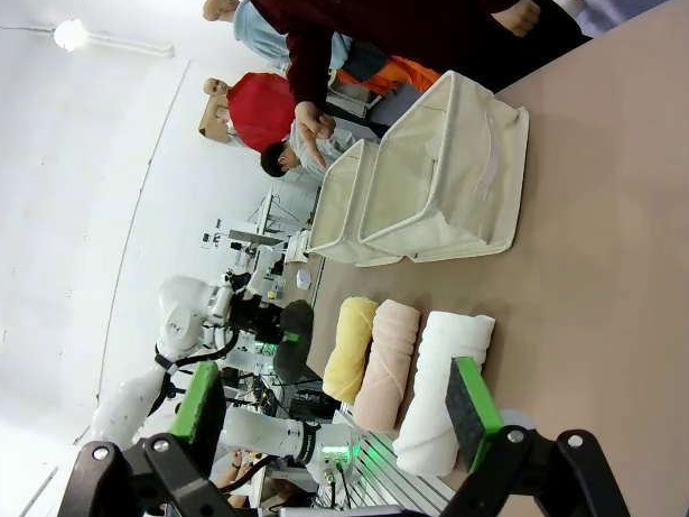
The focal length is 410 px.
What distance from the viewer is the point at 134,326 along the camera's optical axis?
15.168 feet

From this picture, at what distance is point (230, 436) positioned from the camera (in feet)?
3.17

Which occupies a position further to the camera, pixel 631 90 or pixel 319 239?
pixel 319 239

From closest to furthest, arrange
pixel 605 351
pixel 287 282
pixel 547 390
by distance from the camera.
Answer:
pixel 605 351 → pixel 547 390 → pixel 287 282

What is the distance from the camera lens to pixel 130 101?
4.63 m

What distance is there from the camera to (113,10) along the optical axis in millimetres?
3705

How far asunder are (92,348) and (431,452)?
5.22 meters

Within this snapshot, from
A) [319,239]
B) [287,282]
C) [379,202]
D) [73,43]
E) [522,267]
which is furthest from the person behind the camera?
[73,43]

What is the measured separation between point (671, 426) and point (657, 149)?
10.15 inches

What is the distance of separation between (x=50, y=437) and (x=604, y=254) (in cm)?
525.2

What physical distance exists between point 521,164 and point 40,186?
18.620ft

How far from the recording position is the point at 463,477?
45.6 cm

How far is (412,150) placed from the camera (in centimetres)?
75.4

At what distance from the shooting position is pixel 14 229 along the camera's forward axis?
407.6cm

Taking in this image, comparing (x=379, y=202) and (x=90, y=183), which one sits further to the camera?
(x=90, y=183)

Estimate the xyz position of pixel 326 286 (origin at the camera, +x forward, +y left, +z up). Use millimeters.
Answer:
(1266, 56, -87)

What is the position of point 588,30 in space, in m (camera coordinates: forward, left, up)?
(1.380, -1.089, 1.018)

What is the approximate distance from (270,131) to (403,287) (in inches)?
91.32

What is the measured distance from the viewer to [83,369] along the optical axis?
4.33 metres

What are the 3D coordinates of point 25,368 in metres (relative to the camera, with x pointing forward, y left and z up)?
(4.016, 4.184, -1.427)

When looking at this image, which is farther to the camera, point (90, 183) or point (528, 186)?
point (90, 183)

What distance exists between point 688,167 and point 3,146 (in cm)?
634.4

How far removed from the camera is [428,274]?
692 millimetres
